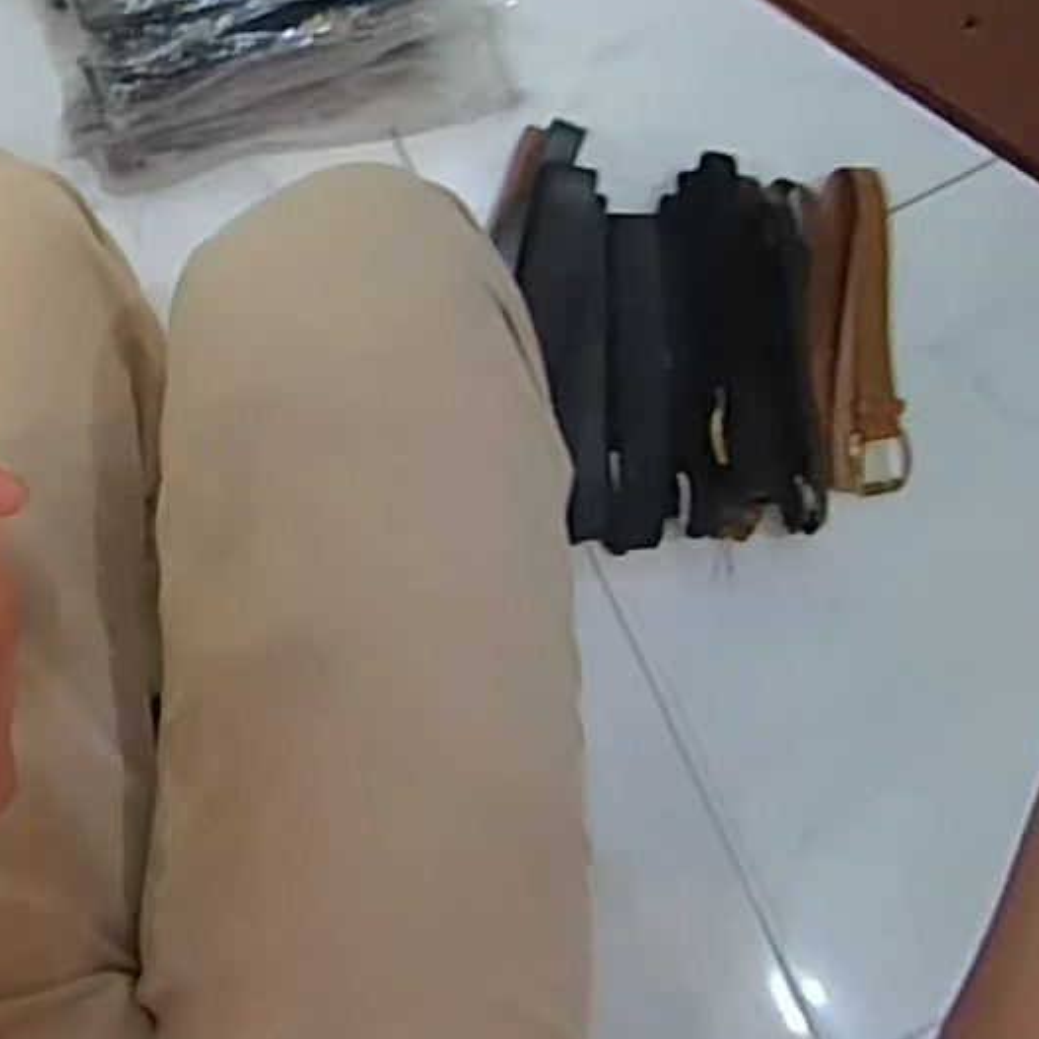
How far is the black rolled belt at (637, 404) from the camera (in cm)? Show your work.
Opposite edges: (643, 212), (641, 549)
Physical size ≈ 25.0 cm
Apparent size = √((643 − 641)² + (549 − 212)²) = 337 px
Focal length ≈ 1200 px
Depth = focal length × physical size / apparent size = 1200 × 25.0 / 337 = 89.0 cm
